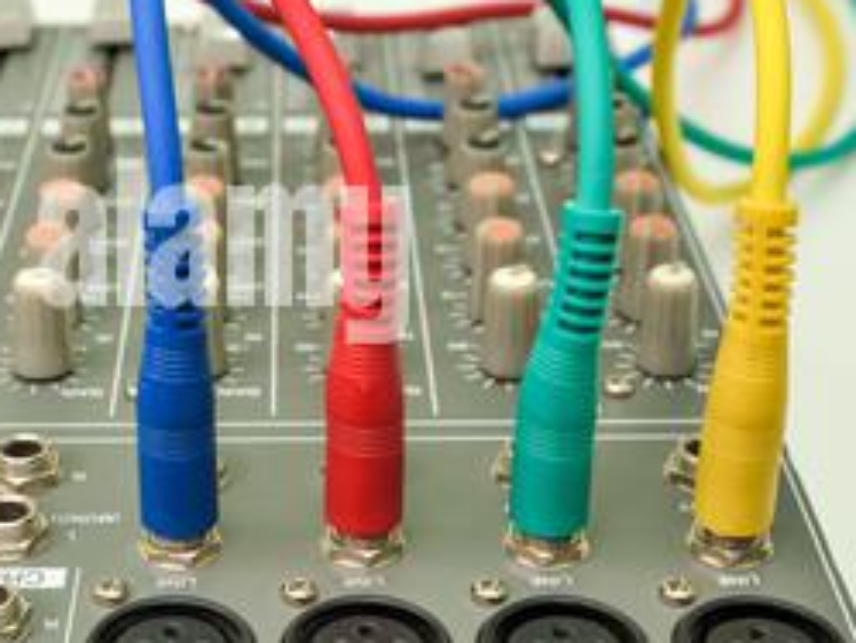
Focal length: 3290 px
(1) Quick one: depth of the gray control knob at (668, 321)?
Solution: roughly 55.7 cm
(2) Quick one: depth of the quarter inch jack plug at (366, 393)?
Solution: roughly 49.4 cm
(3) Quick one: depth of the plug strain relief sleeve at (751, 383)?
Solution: roughly 49.1 cm
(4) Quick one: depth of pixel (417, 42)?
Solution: roughly 72.5 cm
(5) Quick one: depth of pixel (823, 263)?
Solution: roughly 67.8 cm
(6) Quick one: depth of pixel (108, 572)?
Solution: roughly 50.9 cm
